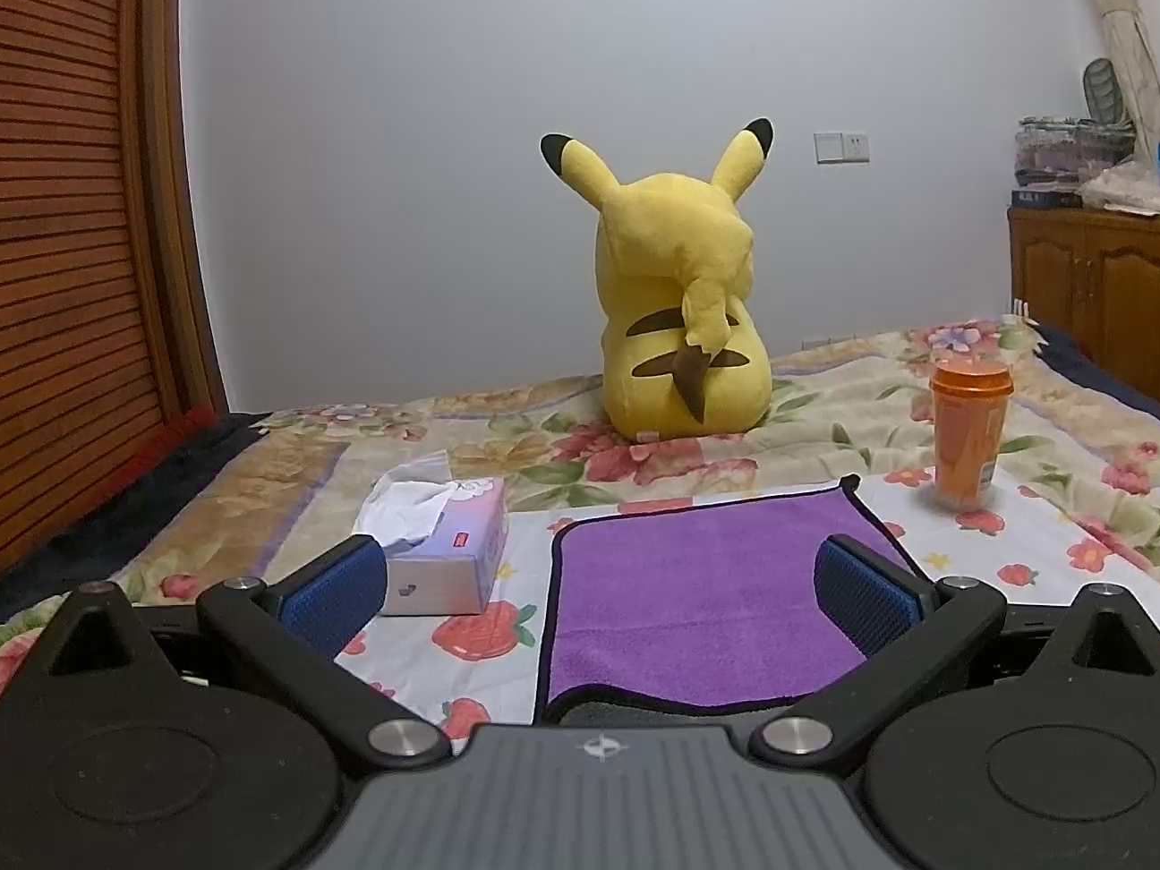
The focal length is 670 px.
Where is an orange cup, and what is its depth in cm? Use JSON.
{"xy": [968, 391], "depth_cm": 52.8}
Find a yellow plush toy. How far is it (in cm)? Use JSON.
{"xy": [686, 359], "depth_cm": 83.0}
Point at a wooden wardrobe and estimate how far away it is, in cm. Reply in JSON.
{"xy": [39, 351], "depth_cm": 58.9}
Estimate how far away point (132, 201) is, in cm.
78.7
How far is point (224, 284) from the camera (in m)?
1.816
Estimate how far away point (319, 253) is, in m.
1.807
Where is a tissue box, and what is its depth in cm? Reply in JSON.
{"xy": [447, 573], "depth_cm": 48.9}
